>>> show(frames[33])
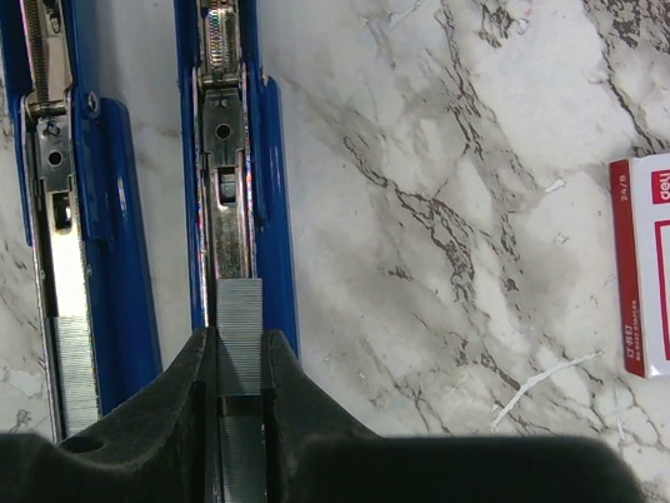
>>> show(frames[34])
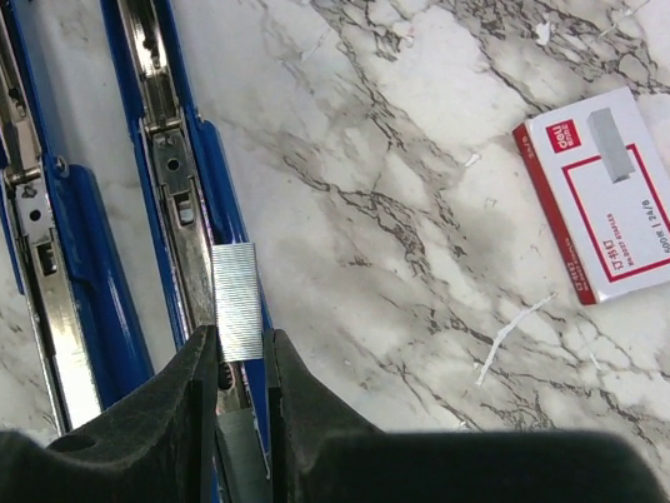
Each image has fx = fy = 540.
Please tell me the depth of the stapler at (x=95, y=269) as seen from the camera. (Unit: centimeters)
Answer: 18.4
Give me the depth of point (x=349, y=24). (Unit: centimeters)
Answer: 21.5
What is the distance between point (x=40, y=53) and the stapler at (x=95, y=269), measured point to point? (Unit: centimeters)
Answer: 9.0
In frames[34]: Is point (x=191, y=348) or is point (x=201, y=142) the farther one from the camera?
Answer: point (x=201, y=142)
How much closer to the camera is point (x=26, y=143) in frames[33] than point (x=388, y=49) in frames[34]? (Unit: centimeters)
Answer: 6.4
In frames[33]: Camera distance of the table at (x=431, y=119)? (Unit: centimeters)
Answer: 18.3
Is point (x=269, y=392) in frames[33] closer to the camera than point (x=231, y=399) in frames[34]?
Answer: Yes
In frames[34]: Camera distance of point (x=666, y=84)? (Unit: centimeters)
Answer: 21.9
